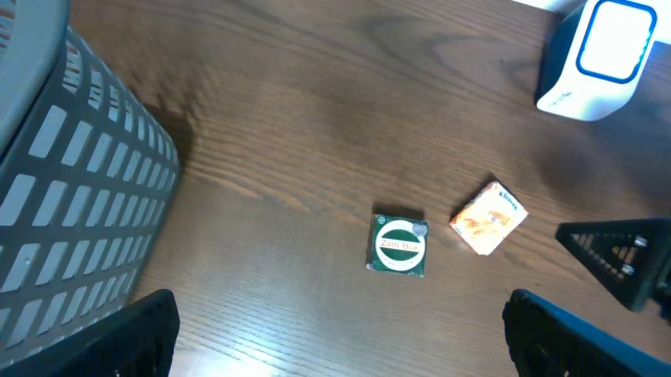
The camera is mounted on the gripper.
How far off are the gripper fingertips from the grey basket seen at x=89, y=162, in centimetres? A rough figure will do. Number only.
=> 19
